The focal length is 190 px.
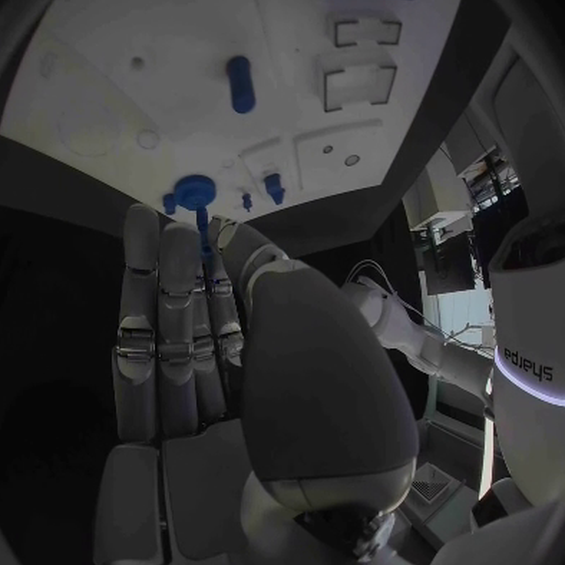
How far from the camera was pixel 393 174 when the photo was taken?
32.0 centimetres

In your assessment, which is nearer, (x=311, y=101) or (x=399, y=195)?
(x=311, y=101)

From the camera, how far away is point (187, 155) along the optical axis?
184 millimetres

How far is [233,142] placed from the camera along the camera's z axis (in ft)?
0.627

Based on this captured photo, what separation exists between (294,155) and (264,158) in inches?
1.56

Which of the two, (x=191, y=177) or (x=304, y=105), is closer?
(x=304, y=105)

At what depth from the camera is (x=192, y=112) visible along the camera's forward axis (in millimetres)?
135

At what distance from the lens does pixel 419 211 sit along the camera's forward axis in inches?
54.94

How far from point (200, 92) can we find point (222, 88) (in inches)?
0.73

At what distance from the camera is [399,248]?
4.545ft

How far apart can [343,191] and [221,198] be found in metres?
0.223

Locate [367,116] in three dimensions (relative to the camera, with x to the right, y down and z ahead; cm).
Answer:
(10.4, -15.7, 18.9)

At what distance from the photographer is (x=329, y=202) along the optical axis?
390 millimetres

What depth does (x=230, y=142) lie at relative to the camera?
0.190 metres

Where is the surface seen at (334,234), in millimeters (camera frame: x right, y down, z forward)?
(165, -121, 594)

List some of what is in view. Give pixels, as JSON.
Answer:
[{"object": "task board", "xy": [108, 89]}]

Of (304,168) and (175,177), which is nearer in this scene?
(175,177)

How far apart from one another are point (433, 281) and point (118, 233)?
2067 mm
